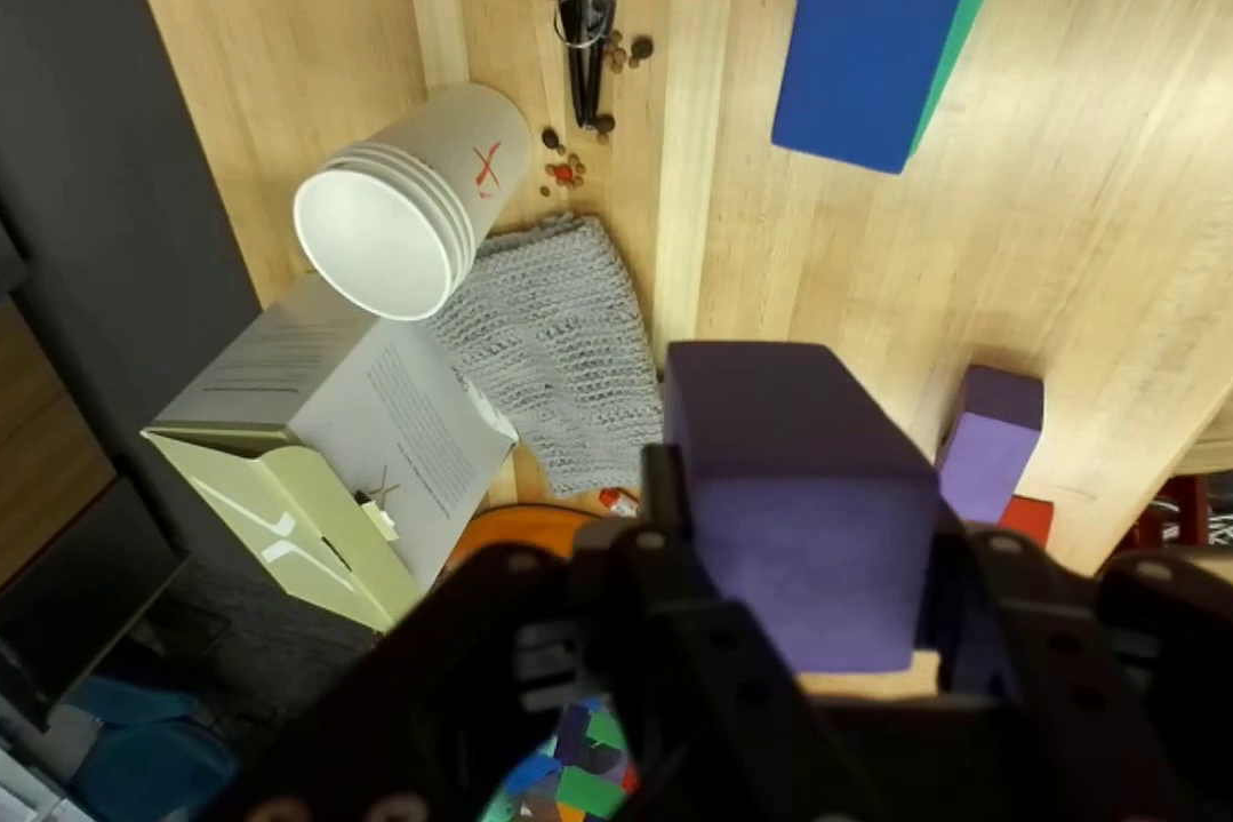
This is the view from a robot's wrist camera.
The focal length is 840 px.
pixel of the purple block: column 810, row 581
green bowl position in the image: not in the image
